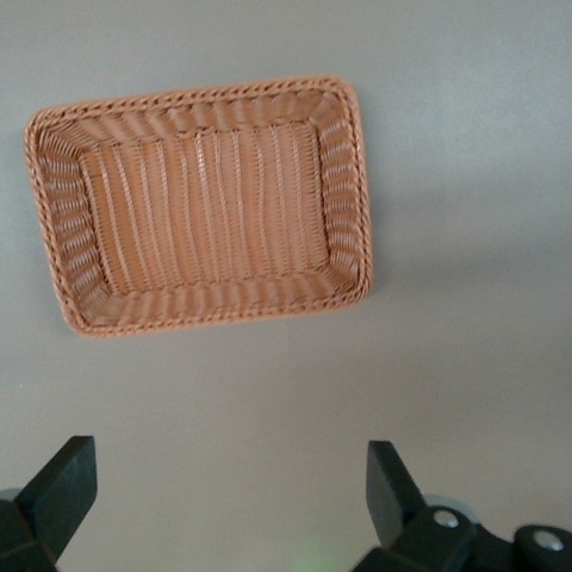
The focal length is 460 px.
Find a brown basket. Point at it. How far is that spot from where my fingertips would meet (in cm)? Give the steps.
Where the fingertips would meet: pixel (232, 465), depth ≈ 16.4 cm
Brown basket: pixel (211, 205), depth ≈ 54.7 cm
Ahead = object depth - fingertip depth = 54.7 - 16.4 = 38.3 cm
Right of the fingertips ≈ -4.9 cm
Down from the fingertips ≈ -16.4 cm
Total distance = sqrt(ahead^2 + right^2 + down^2) = sqrt(38.3^2 + (-4.9)^2 + (-16.4)^2) = 42.0 cm
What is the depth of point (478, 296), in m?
0.586
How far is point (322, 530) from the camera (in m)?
0.647
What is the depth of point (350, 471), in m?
0.629
